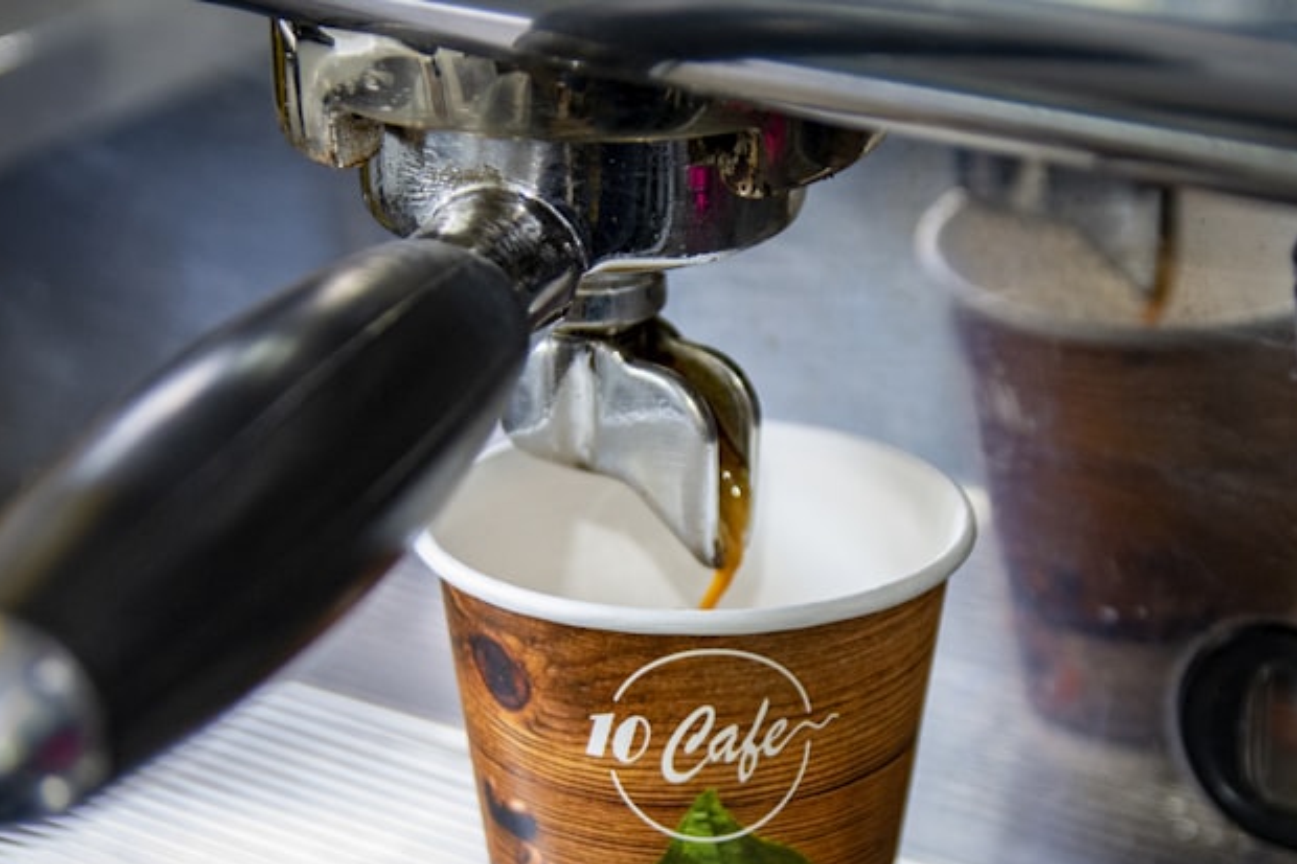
- nearer the camera, the black portafilter handle seen at (201, 532) or the white cup rim seen at (735, 616): The black portafilter handle.
- straight-line distance the white cup rim seen at (735, 616) to the paper coffee cup seen at (695, 783): 2.9 centimetres.
- real distance the black portafilter handle seen at (201, 532) to the spot at pixel (1197, 507): 23.9 centimetres.
- the paper coffee cup seen at (695, 783) distance from lens: 50.7 centimetres.
